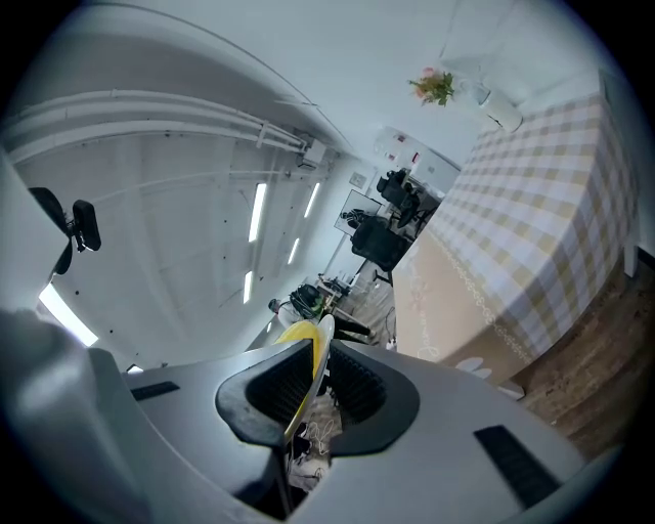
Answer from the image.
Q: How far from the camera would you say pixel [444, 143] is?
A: approximately 826mm
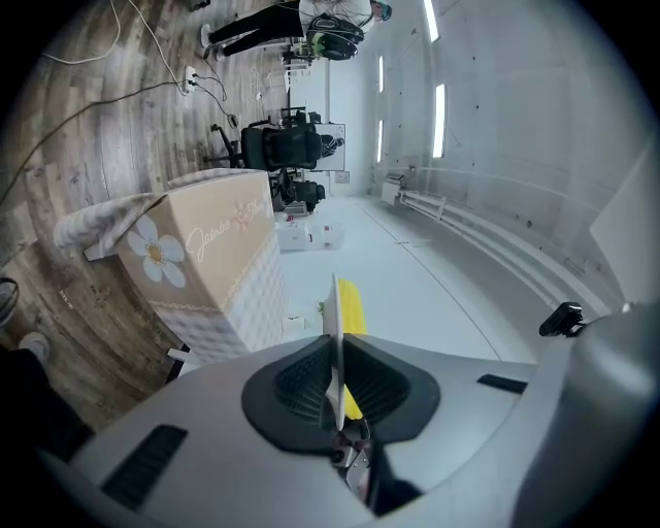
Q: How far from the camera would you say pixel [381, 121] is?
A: approximately 3520mm
